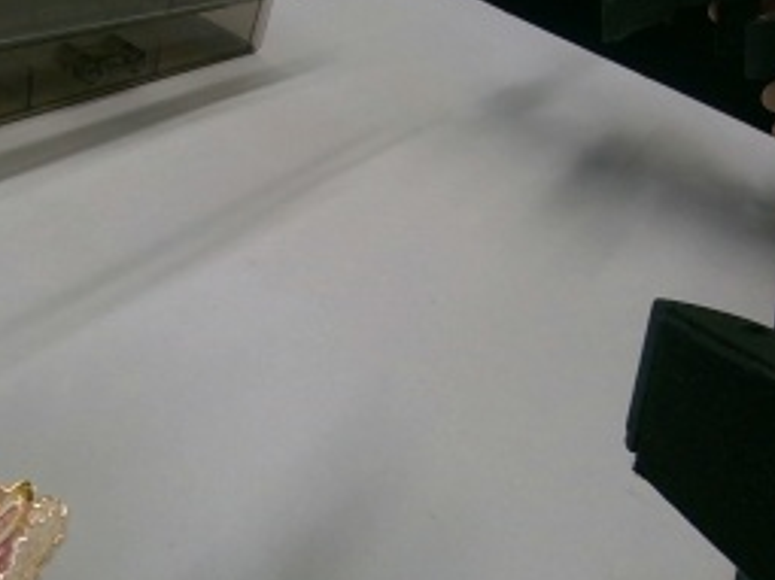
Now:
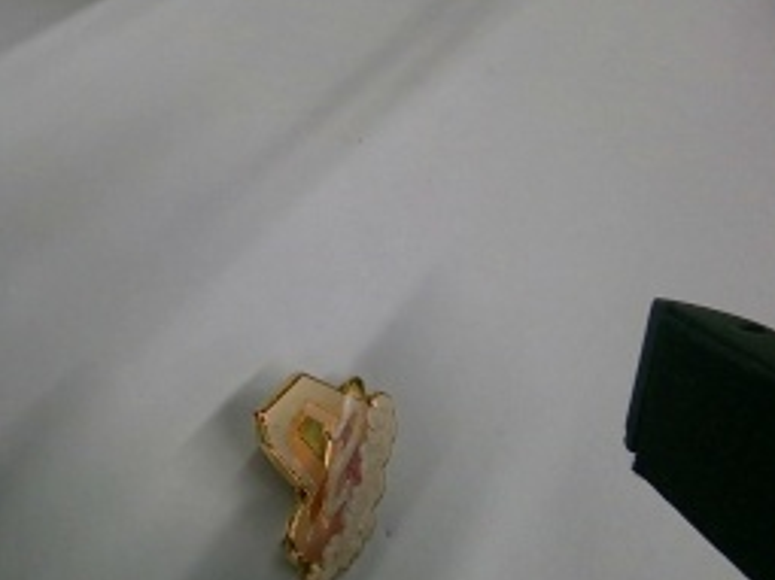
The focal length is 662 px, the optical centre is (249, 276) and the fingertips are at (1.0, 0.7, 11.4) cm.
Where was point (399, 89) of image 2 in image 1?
[161, 274]
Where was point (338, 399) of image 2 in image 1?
[1, 496]
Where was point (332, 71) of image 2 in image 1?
[104, 260]
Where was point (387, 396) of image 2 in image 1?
[51, 499]
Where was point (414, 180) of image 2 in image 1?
[154, 340]
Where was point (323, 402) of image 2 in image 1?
out of view
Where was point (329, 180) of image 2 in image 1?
[74, 337]
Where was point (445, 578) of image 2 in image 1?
out of view
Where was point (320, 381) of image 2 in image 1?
out of view
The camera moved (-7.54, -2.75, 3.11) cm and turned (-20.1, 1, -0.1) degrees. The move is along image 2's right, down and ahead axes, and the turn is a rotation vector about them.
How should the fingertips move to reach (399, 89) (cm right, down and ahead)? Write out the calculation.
Same point in image 1: (161, 274)
Lens distortion: small
Without the rotation = (161, 274) rotated by (20.1, -1, 0.1) degrees = (143, 31)
Shift in x = 143 − 399 = -256 px
Pixels from centre = 143 − 249 = -106 px
Depth = (focal length × move right − pixels from centre × move ahead) ÷ shift = (662 × (-7.54) − (-106) × 3.11) ÷ (-256) = (-4991.48 − (-329.66)) ÷ (-256) = -4661.82 ÷ (-256) = 18.2 cm
Right of the camera = (x − centre x) × depth ÷ focal length = (399 − 249) × 18.2 ÷ 662 = 4.1 cm
Down from the camera = (y − centre y) × depth ÷ focal length = (89 − 276) × 18.2 ÷ 662 = -5.1 cm
From the fingertips = (right, down, depth) − fingertips = (4.1, -5.1, 18.2) − (1.0, 0.7, 11.4) = (3.1, -5.8, 6.8) cm
Between the fingers? no
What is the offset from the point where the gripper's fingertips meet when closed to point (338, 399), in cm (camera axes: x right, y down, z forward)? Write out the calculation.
Same point in image 1: (1, 496)
Lens distortion: small
Without the rotation = (1, 496) rotated by (20.1, -1, 0.1) degrees = (0, 256)
Shift in x = 0 − 338 = -338 px
Pixels from centre = 0 − 249 = -249 px
Depth = (focal length × move right − pixels from centre × move ahead) ÷ shift = (662 × (-7.54) − (-249) × 3.11) ÷ (-338) = (-4991.48 − (-774.39)) ÷ (-338) = -4217.09 ÷ (-338) = 12.5 cm
Right of the camera = (x − centre x) × depth ÷ focal length = (338 − 249) × 12.5 ÷ 662 = 1.7 cm
Down from the camera = (y − centre y) × depth ÷ focal length = (399 − 276) × 12.5 ÷ 662 = 2.3 cm
From the fingertips = (right, down, depth) − fingertips = (1.7, 2.3, 12.5) − (1.0, 0.7, 11.4) = (0.7, 1.6, 1.1) cm
Between the fingers? no
